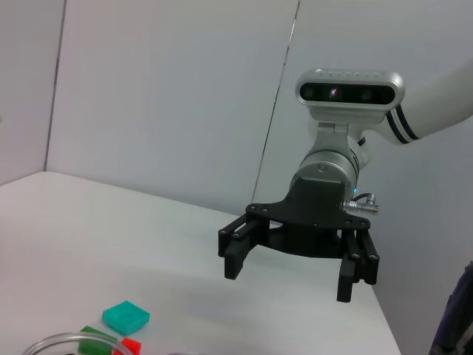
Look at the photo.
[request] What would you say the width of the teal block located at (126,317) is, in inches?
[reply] 1.4
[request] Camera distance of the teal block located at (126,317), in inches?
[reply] 16.6
